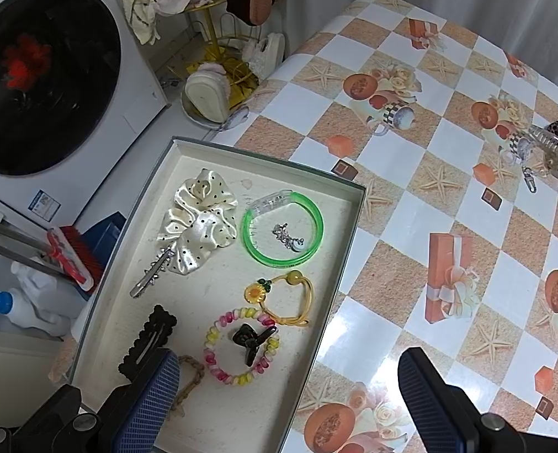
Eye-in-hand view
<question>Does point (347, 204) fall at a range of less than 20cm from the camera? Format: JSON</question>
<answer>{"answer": false}</answer>
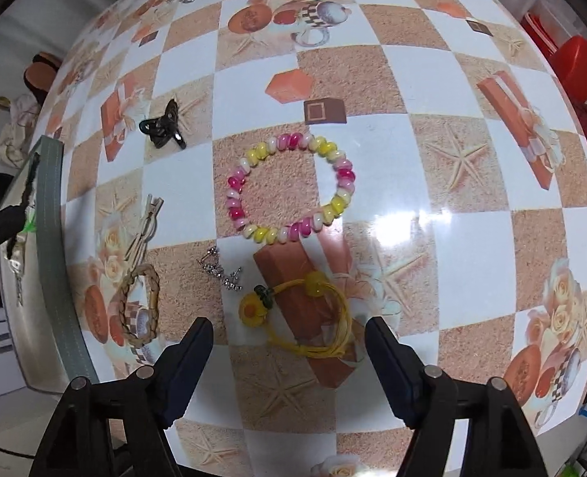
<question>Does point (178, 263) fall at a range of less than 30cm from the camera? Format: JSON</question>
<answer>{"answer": true}</answer>
